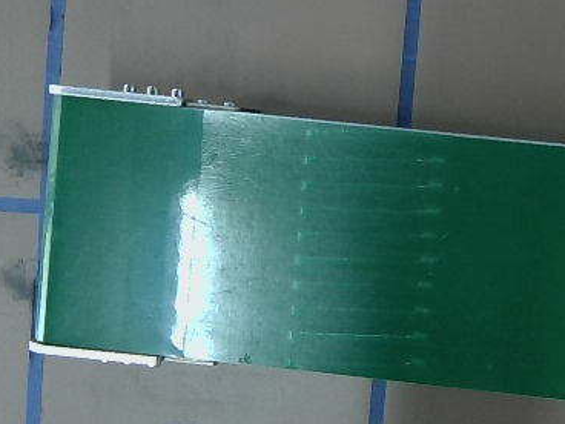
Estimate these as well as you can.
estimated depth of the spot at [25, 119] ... 51 centimetres
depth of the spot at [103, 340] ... 44 centimetres
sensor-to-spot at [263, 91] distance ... 49 centimetres
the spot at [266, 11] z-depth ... 48 centimetres
